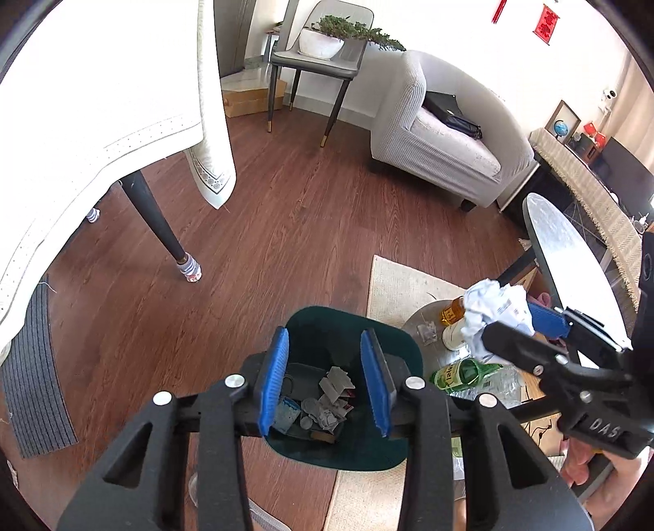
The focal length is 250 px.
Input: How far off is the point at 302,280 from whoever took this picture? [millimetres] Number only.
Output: 710
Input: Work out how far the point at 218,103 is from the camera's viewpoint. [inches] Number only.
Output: 10.6
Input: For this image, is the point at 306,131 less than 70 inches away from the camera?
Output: yes
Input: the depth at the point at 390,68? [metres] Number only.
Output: 1.075
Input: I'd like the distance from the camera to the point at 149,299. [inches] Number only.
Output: 21.8
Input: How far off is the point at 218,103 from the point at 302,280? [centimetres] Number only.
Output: 52.0
